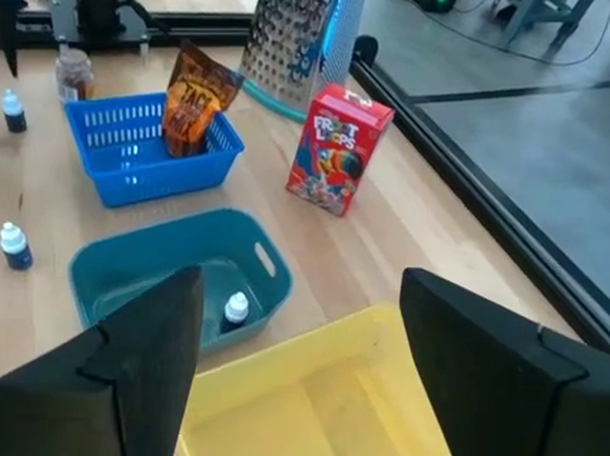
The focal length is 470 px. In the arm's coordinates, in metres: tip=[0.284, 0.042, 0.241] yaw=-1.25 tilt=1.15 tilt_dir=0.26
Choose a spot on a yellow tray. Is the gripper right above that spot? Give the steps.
Yellow tray: pixel (325, 398)
Where the gripper would land: below the picture
Offset right in the picture ≈ 0.077 m
Offset up in the picture ≈ 0.088 m
Picture right, in the arm's axes = (cos(yaw), sin(yaw)) = (cos(-1.25), sin(-1.25)) = (0.315, -0.949)
Picture up, in the arm's axes = (-sin(yaw), cos(yaw)) = (0.949, 0.315)
Move = offset right × picture right + offset up × picture up = 0.077 × (0.315, -0.949) + 0.088 × (0.949, 0.315) = (0.108, -0.045) m
Goal = tip + move = (0.284, 0.042) + (0.108, -0.045) = (0.392, -0.003) m
Distance to move = √(0.108² + (-0.045)²) = 0.117 m
Lined up (within 0.02 m)? 0.117 ≥ 0.02, so no
